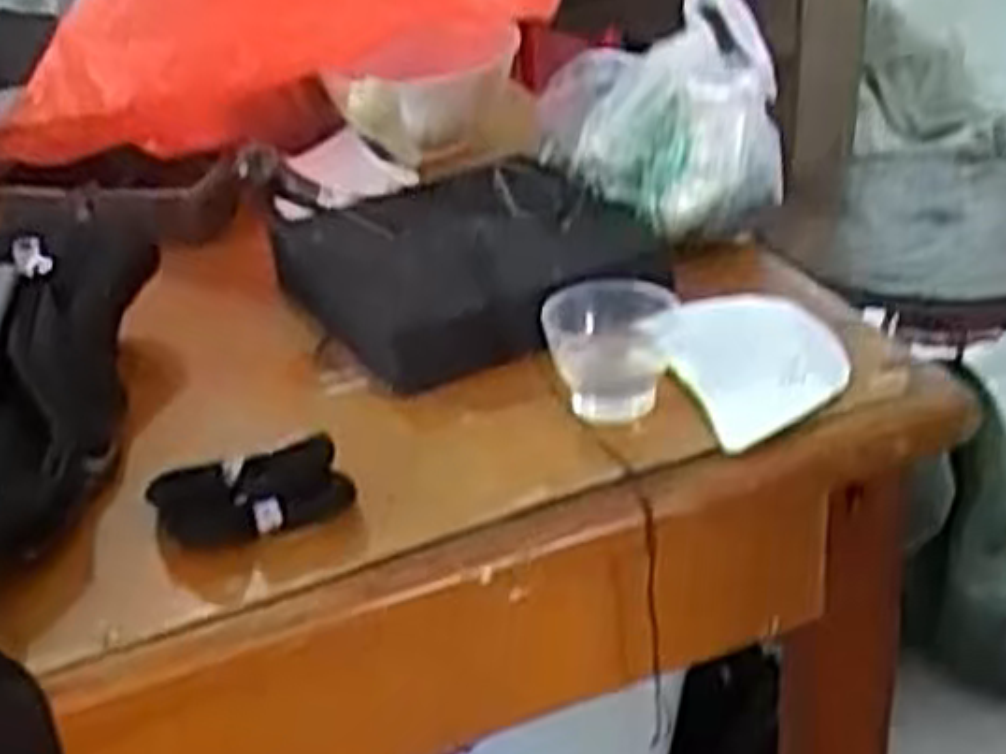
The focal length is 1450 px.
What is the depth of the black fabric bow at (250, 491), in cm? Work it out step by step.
Endpoints: (157, 526), (351, 478)
Actual size ≈ 7.8 cm
Size in pixels = √((351 − 157)² + (526 − 478)²) = 200 px
Depth = focal length × actual size / size in pixels = 1450 × 7.8 / 200 = 56.5 cm
